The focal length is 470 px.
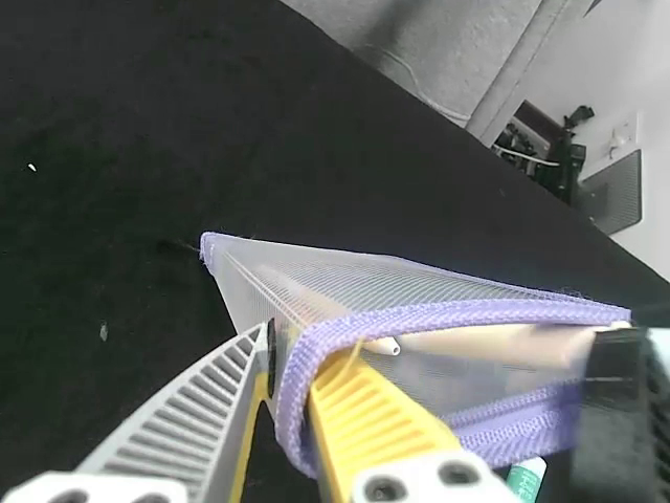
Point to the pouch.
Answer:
(420, 303)

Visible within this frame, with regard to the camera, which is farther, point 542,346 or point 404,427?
point 542,346

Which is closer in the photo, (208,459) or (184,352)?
(208,459)

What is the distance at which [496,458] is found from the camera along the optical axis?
11.9 centimetres

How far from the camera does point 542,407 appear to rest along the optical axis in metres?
0.130

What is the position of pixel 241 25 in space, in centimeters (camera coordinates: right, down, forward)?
(-6.5, -17.5, 38.2)

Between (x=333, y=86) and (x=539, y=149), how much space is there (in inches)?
43.16

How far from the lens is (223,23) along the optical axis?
375 millimetres

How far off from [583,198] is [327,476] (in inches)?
54.35

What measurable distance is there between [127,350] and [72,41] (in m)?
0.211

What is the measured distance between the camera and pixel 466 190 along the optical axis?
1.332 ft

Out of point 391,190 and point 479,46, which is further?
point 479,46

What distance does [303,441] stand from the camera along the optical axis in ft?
0.354

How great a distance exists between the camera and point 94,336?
25.1 cm

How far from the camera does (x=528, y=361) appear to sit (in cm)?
13.3

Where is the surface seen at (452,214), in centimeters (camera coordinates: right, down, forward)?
(10.6, -2.5, 38.8)

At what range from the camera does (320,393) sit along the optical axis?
0.102 meters

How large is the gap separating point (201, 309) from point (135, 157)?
107 millimetres
